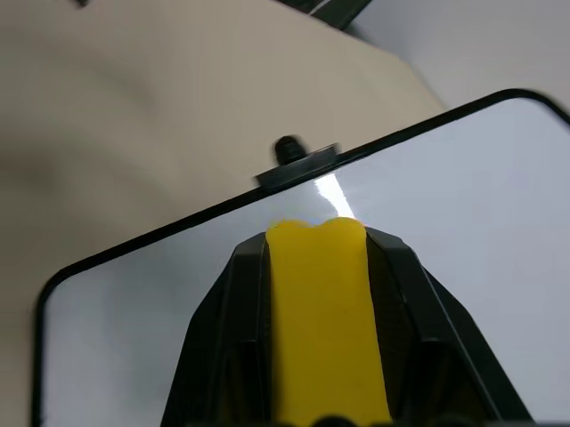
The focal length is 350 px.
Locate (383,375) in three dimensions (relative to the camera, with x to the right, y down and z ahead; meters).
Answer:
(0.023, 0.037, 0.079)

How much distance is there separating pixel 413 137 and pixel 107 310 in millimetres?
116

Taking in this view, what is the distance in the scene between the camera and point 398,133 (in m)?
0.125

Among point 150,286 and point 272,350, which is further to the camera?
point 150,286

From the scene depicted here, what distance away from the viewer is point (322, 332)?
8.3 cm

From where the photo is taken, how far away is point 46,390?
101 mm

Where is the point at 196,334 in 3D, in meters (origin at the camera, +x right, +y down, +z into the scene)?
(-0.016, 0.023, 0.066)

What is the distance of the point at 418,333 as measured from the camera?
0.203ft

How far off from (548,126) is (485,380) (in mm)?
100

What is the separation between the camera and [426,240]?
0.107 metres

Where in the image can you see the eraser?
[318, 320]

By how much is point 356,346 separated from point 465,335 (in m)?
0.026

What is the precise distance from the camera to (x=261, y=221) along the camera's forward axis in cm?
11.6

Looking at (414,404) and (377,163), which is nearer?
(414,404)

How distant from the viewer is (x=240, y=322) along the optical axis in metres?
0.065

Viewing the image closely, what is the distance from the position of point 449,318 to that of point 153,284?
84 mm

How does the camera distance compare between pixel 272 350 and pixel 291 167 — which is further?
pixel 291 167

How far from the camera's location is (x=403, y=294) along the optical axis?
7.1 cm
